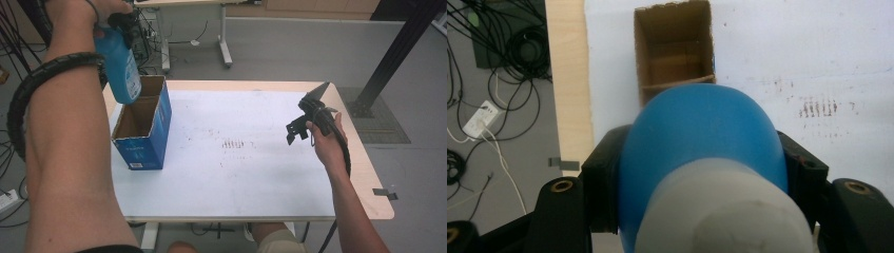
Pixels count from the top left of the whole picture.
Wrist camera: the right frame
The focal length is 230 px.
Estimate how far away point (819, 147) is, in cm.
45.0
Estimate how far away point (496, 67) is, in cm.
113.4
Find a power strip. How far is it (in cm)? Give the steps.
Pixel: (482, 119)
Endpoints: (474, 113), (490, 127)
Apparent size = √((490 - 474)² + (127 - 113)²) = 21 px
Physical size ≈ 10.2 cm
Depth = focal length · physical size / apparent size = 230 · 10.2 / 21 = 111.7 cm
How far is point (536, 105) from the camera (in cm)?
114.7
